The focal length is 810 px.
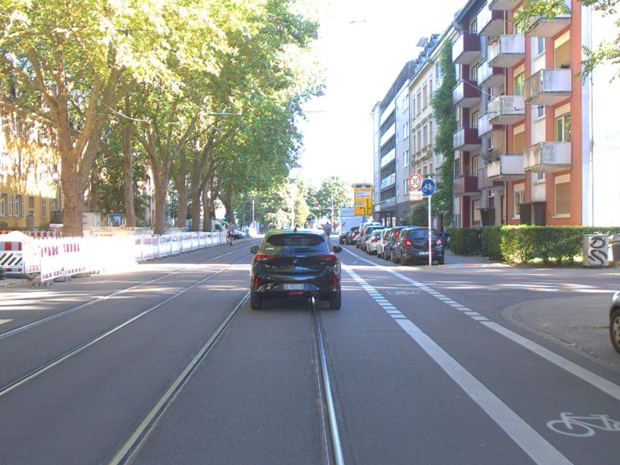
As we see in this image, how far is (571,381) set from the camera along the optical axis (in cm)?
822

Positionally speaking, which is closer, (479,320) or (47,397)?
(47,397)

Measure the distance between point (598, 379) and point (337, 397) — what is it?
3014mm

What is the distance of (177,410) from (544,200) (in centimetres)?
3060

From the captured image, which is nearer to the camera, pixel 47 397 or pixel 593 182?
pixel 47 397

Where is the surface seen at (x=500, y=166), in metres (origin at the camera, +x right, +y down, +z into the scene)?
(9.11, -3.04, 38.58)

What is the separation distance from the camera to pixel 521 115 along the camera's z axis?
3848cm

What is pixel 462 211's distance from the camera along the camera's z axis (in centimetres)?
5425

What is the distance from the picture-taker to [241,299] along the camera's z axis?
1710cm

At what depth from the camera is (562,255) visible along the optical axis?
2788 centimetres

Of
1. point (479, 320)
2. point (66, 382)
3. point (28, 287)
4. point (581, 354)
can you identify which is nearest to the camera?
point (66, 382)

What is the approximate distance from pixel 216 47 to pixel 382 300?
14517mm

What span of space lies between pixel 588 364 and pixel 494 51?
106ft

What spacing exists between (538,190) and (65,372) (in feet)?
104

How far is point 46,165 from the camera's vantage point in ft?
228

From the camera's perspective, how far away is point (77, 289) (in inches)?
798

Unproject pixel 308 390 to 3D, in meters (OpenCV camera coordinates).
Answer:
(-0.01, 1.41, 7.64)

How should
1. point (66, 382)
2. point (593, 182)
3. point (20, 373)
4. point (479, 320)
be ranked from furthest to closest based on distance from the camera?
point (593, 182)
point (479, 320)
point (20, 373)
point (66, 382)

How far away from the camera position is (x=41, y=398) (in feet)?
23.9

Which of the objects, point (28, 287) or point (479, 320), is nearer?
point (479, 320)

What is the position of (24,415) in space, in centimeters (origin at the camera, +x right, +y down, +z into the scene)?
(-237, 144, 676)

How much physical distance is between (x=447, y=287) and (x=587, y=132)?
1409cm

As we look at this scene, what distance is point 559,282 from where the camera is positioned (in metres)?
21.8
